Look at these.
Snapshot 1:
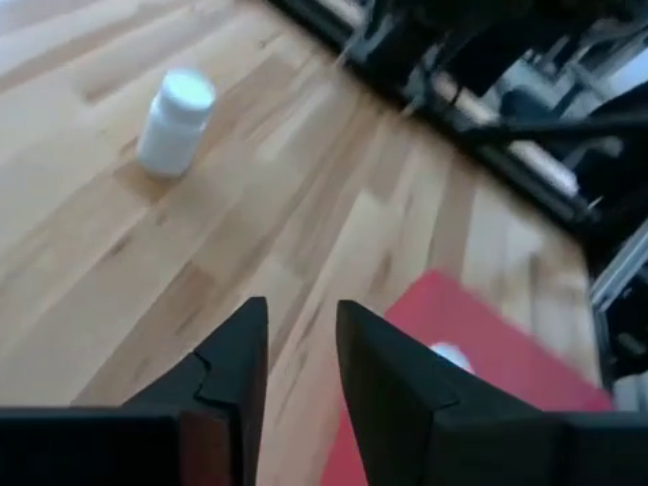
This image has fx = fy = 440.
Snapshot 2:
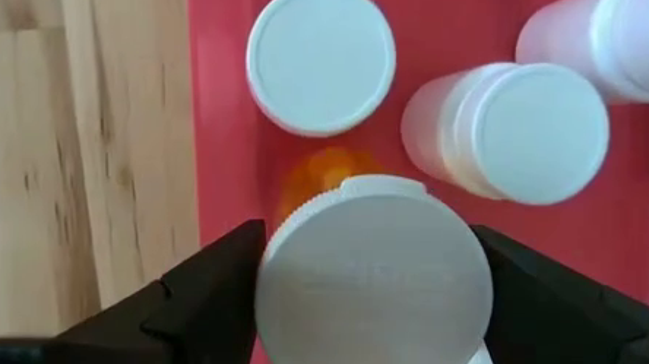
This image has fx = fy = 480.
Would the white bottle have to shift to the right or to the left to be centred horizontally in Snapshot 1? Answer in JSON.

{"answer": "right"}

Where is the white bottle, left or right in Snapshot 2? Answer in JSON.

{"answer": "right"}

